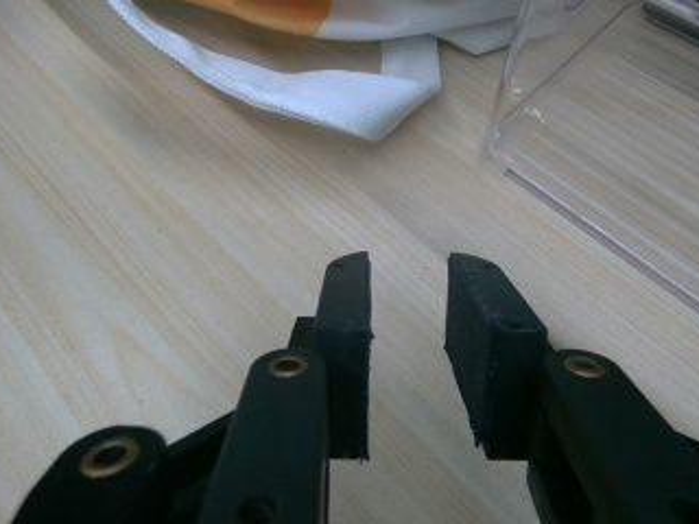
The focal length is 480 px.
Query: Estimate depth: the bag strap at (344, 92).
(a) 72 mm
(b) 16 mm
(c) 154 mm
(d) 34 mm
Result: (c)
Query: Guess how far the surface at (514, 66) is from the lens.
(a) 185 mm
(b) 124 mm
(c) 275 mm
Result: (a)
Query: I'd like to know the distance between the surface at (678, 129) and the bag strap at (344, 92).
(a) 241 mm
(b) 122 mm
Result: (b)
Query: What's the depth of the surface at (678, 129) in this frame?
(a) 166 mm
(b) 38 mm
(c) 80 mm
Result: (a)
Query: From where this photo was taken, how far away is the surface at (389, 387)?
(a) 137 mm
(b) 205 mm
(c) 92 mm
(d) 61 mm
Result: (a)
